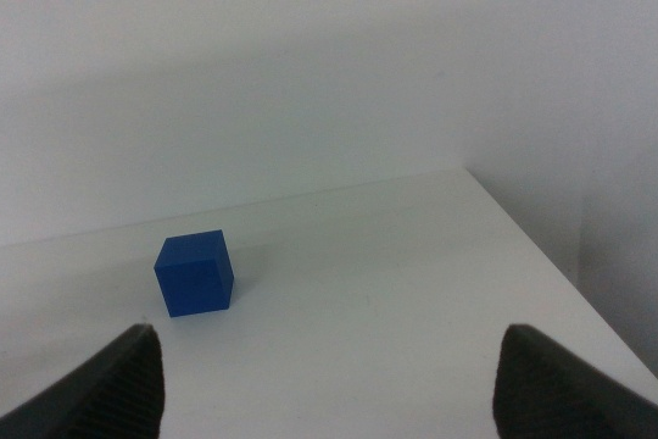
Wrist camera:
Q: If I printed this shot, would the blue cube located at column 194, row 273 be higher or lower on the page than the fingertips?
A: higher
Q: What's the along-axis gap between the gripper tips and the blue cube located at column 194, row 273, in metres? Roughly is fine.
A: 0.30m
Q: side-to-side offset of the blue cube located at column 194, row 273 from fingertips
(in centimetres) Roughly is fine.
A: 9cm left
